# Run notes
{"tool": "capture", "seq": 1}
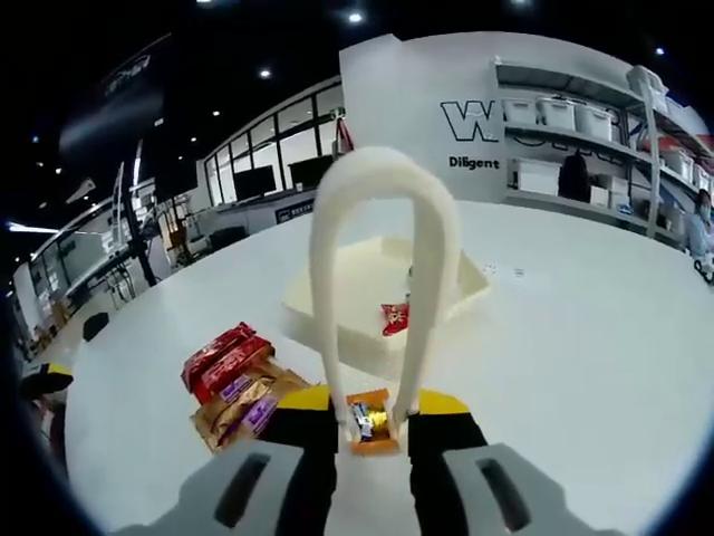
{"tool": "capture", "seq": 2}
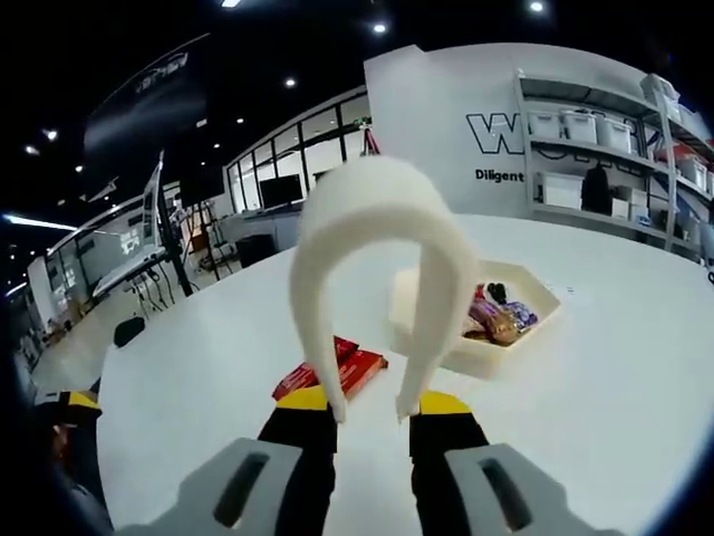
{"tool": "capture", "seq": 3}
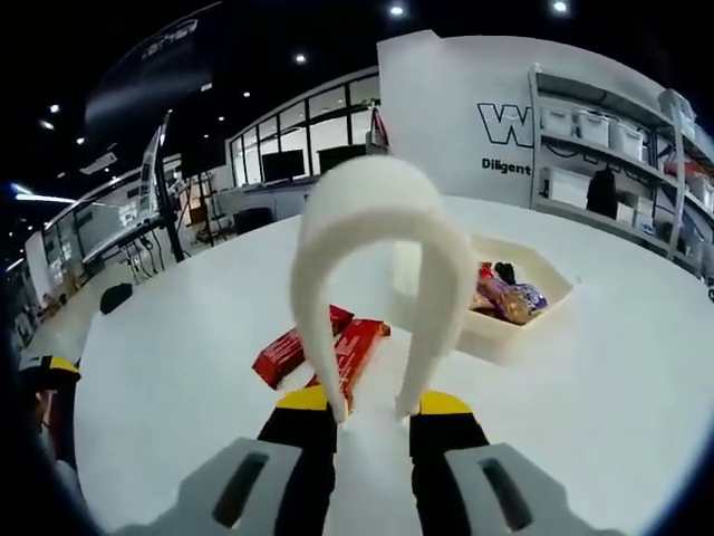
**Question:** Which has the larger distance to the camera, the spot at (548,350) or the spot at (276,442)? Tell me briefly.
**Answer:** The more distant is the spot at (548,350).

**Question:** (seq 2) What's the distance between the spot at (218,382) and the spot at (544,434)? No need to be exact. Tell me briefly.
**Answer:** I get 32cm.

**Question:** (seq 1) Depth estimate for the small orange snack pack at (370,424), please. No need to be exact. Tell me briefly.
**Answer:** Maybe 10cm.

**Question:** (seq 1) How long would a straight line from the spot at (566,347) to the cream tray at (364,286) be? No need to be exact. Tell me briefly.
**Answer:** It's about 24cm.

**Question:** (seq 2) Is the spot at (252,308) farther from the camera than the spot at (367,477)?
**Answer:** Yes.

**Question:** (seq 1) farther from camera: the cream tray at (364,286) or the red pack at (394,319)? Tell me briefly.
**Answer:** The cream tray, it's more distant.

